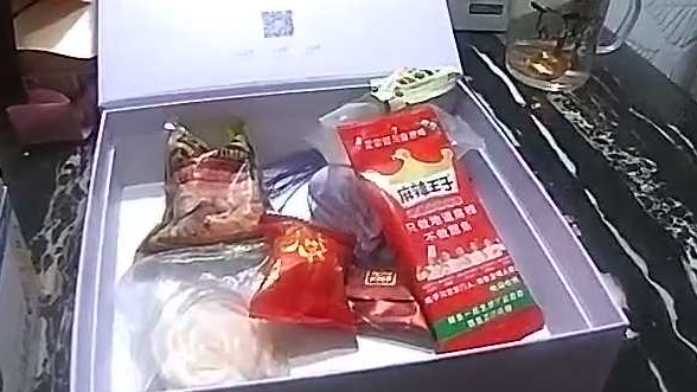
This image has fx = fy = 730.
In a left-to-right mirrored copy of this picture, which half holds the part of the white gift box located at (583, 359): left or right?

left

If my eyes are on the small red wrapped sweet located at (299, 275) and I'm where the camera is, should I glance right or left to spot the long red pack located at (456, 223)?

right

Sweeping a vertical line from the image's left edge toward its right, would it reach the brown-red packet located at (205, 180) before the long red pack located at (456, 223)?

yes

